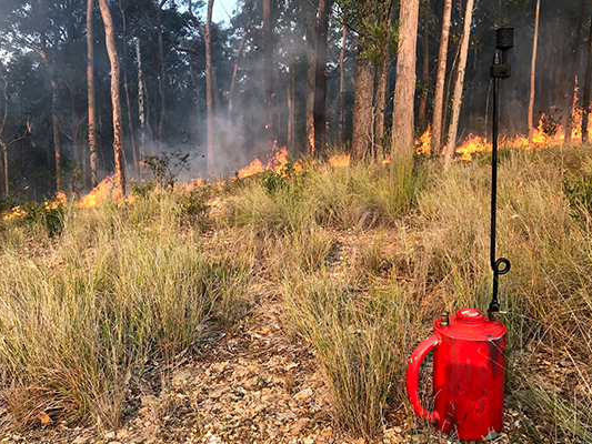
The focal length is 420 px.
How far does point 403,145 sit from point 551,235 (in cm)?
386

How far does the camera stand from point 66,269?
3.37 m

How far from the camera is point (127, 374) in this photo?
243 cm

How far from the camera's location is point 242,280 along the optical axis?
11.2ft

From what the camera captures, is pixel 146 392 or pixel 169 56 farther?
pixel 169 56

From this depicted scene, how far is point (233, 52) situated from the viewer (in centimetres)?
3678

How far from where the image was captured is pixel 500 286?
2.56 meters

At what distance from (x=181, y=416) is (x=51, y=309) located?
3.51 feet

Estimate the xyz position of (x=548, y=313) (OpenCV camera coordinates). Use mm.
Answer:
(1494, 543, 2444)

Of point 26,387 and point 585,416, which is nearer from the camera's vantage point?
point 585,416

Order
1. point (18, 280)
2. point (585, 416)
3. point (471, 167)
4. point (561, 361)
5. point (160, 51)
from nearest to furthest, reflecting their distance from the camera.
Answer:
1. point (585, 416)
2. point (561, 361)
3. point (18, 280)
4. point (471, 167)
5. point (160, 51)

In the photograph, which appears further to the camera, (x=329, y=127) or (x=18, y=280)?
(x=329, y=127)

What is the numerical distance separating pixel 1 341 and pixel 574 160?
826cm

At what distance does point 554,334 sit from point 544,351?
136mm

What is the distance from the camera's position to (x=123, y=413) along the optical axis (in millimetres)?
2295

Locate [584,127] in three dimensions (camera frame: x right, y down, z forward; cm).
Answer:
(933, -307, 1329)

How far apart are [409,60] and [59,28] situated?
2912cm

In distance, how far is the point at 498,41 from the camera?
6.42 ft

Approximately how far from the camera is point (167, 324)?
2841mm

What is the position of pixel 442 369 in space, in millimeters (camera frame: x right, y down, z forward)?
(643, 645, 1826)

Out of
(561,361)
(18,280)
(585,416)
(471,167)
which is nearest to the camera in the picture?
(585,416)

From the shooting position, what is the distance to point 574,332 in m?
2.33

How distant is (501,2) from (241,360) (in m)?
24.4
